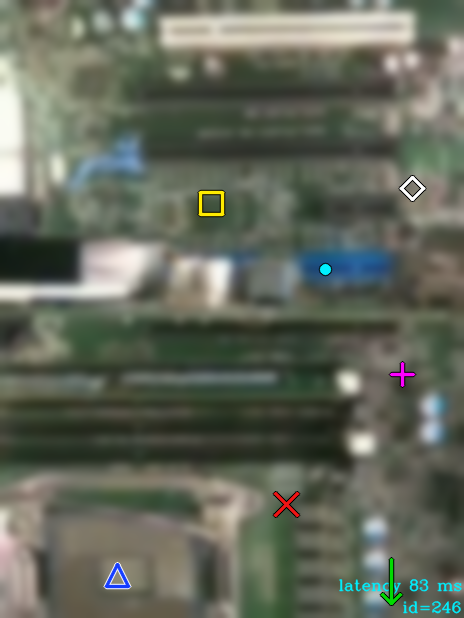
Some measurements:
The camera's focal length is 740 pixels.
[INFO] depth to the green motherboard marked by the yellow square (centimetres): 26.4
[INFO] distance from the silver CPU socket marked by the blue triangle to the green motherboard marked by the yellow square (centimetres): 14.3
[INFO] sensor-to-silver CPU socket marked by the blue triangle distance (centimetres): 28.6
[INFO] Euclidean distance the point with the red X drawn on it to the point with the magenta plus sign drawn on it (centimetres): 6.4
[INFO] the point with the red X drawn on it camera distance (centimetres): 28.0
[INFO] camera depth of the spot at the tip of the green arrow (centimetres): 28.6
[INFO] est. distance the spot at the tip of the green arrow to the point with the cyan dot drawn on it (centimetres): 12.9
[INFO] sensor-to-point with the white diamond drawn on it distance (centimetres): 26.1
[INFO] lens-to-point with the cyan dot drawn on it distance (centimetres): 26.0
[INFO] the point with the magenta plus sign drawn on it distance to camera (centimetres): 27.1
